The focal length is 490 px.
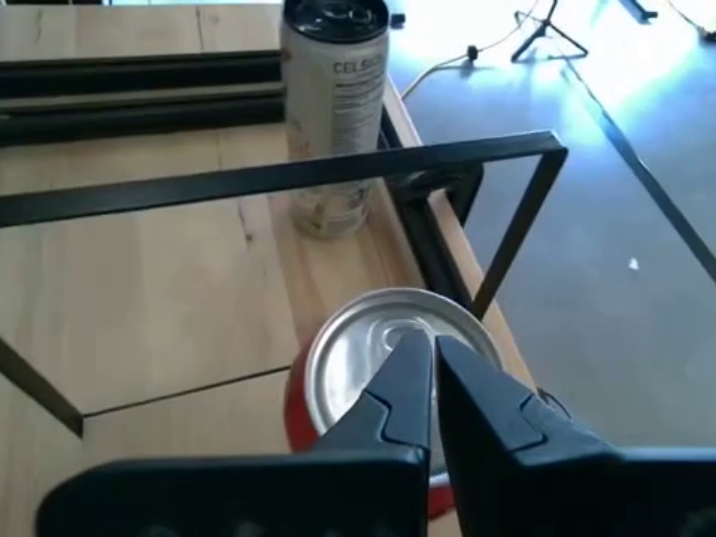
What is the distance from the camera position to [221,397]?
243 millimetres

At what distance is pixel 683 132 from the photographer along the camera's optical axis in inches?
73.87

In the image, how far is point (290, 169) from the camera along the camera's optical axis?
14.6cm

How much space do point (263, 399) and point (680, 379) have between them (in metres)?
1.420

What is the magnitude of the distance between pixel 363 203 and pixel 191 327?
0.139 metres

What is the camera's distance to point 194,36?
0.471 meters

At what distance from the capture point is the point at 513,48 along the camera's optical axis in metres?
2.071

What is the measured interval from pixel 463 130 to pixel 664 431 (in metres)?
1.159

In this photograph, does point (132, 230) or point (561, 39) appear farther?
point (561, 39)

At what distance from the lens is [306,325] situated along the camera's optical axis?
31.8cm

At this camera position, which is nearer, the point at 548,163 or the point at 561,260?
the point at 548,163

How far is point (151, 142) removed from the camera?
393mm

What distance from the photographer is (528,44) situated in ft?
6.682

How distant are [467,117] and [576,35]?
922 mm

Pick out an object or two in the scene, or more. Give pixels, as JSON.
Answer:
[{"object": "red can", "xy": [364, 351]}]

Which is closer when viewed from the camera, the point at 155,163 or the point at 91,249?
the point at 91,249

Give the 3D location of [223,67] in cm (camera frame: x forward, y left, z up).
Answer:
(42.5, 11.5, 17.2)

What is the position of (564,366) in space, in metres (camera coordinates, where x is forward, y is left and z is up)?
(1.270, -0.565, -0.267)
